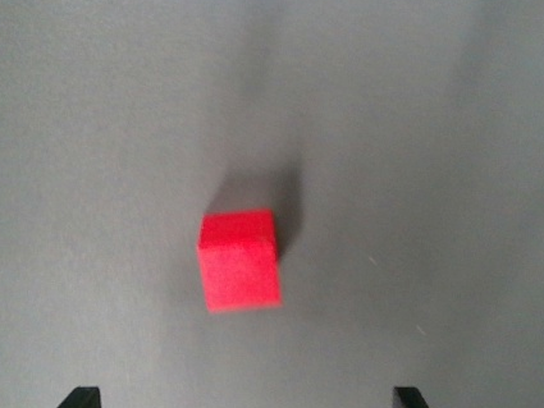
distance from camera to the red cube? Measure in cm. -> 21.7 centimetres
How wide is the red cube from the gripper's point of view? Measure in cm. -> 3.4 centimetres
